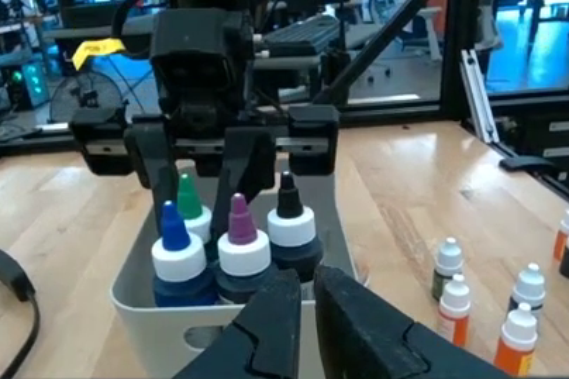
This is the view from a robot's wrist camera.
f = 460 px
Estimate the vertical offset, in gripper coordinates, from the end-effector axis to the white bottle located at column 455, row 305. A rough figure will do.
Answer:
11 cm down
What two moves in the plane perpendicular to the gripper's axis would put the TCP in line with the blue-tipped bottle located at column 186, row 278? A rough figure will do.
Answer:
5 cm left / 7 cm down
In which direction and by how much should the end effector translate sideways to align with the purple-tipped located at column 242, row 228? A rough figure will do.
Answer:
2 cm left
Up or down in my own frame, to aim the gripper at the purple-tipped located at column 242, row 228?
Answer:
down
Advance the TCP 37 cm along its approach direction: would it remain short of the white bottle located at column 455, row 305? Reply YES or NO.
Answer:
NO
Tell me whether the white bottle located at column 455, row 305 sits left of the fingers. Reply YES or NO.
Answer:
NO
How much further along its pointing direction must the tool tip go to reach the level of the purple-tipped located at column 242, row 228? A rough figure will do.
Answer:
about 12 cm
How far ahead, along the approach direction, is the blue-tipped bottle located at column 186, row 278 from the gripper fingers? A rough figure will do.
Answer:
about 12 cm
